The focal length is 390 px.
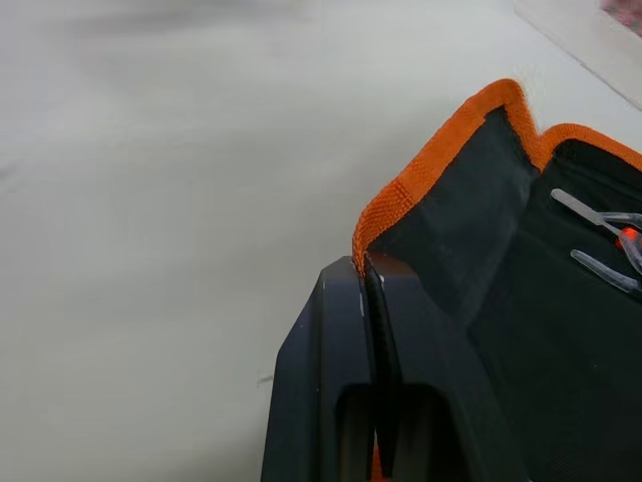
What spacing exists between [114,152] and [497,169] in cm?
15.3

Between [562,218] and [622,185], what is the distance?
0.04 metres

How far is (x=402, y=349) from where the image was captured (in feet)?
0.20

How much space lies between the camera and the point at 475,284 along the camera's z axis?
132mm

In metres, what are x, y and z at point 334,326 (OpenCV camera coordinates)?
(0.002, 0.014, 0.064)

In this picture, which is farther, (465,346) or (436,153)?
(436,153)

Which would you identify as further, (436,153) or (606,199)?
(606,199)

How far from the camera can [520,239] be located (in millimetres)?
156

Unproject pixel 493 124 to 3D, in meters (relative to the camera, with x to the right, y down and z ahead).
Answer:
(0.073, -0.048, 0.167)

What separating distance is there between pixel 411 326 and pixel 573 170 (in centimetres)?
16.7

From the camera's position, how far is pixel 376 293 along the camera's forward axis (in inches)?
2.81

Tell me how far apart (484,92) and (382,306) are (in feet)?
0.42

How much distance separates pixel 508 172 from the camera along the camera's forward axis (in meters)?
0.17

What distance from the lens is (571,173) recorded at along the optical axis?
0.607 ft

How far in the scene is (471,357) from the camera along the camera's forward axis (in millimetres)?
62

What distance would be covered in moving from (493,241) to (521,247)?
1.5cm

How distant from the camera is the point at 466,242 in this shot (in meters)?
0.14

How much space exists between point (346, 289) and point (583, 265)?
5.23 inches

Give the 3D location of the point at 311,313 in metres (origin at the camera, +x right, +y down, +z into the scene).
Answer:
(-0.002, 0.013, 0.070)

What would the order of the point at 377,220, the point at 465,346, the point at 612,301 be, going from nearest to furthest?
the point at 465,346 < the point at 377,220 < the point at 612,301

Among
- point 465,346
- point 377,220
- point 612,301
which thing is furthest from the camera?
point 612,301

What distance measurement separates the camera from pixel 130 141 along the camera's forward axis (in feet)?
0.51

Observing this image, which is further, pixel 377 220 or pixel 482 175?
pixel 482 175
